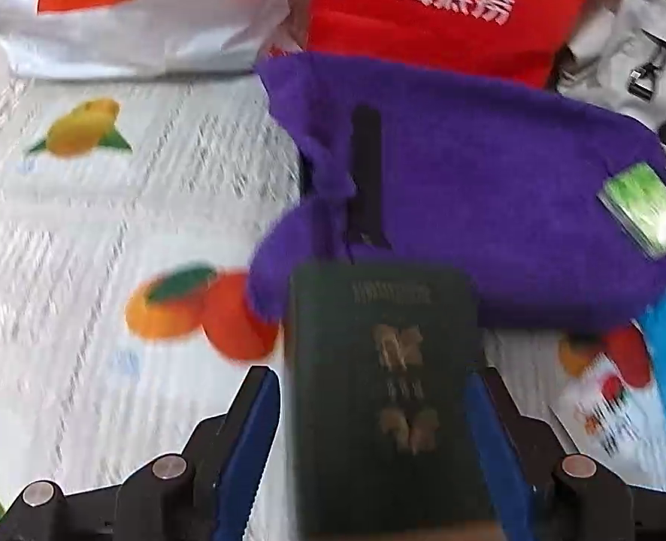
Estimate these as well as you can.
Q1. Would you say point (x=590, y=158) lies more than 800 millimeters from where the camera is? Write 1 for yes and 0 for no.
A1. 0

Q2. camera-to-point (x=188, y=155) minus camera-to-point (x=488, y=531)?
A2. ~158 millimeters.

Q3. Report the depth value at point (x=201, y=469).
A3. ~74 millimeters.

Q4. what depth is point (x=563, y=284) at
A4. ~233 millimeters.

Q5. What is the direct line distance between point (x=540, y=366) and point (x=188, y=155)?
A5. ~258 millimeters.

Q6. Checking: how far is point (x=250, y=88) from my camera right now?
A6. ~344 millimeters.

